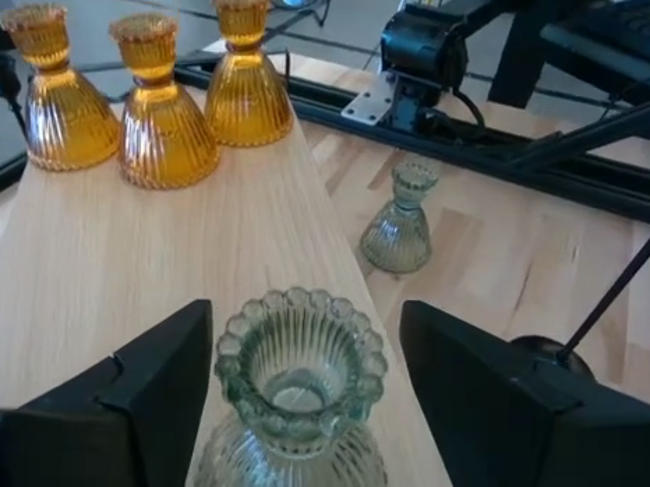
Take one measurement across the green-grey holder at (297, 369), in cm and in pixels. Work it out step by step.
Physical size ≈ 3.7 cm
Opposite edges: (221, 386), (384, 386)
Size in the image = 384 - 221 = 163 px
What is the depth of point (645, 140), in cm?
57.7
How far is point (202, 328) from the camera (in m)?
0.094
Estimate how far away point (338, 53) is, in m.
2.934
